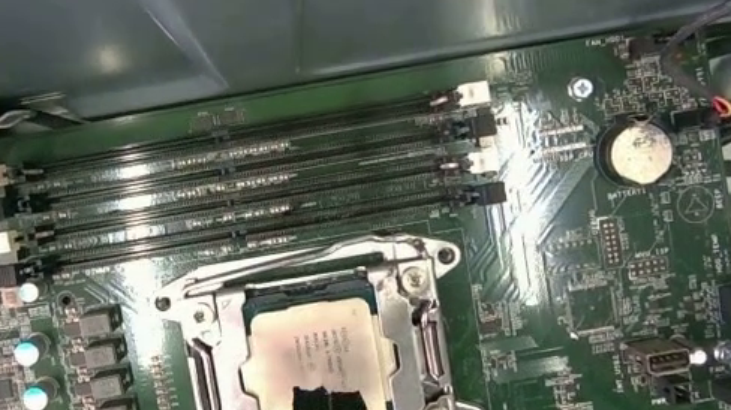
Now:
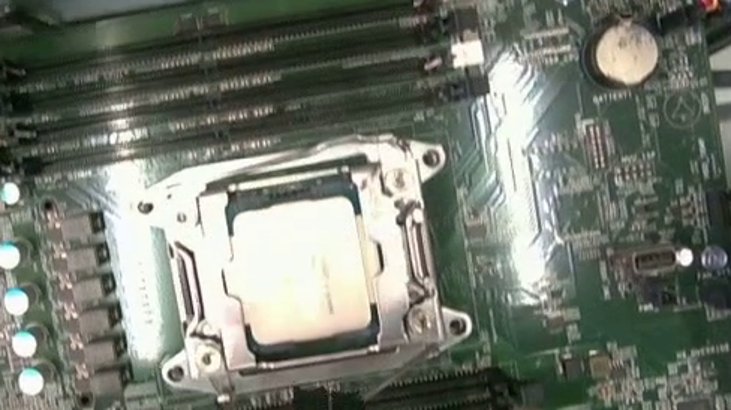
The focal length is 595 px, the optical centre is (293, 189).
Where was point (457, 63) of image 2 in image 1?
[474, 169]
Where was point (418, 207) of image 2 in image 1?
[434, 305]
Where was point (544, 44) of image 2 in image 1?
[559, 140]
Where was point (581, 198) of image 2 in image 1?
[595, 293]
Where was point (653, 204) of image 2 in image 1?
[667, 299]
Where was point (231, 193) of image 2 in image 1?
[248, 292]
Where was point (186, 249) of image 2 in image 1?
[203, 345]
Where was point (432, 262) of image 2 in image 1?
[447, 359]
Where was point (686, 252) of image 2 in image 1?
[700, 352]
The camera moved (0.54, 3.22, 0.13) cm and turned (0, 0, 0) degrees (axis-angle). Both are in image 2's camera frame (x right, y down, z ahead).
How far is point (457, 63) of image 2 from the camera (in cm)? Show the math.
In image 1: (474, 169)
Lens distortion: small
Without the rotation = (474, 169) rotated by (0, 0, 0) degrees = (474, 169)
Parallax in y = 169 - 63 = 106 px
Pixels from centre = 169 - 189 = -20 px
Depth = (focal length · move down - pixels from centre · move ahead) / parallax = (595 · 3.22 - (-20) · 0.13) / 106 = (1915.9 - (-2.6)) / 106 = 1918.5 / 106 = 18.1 cm
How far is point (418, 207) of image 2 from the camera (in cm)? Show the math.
In image 1: (434, 305)
Lens distortion: small
Without the rotation = (434, 305) rotated by (0, 0, 0) degrees = (434, 305)
Parallax in y = 305 - 207 = 98 px
Pixels from centre = 305 - 189 = 116 px
Depth = (focal length · move down - pixels from centre · move ahead) / parallax = (595 · 3.22 - 116 · 0.13) / 98 = (1915.9 - 15.08) / 98 = 1900.82 / 98 = 19.4 cm
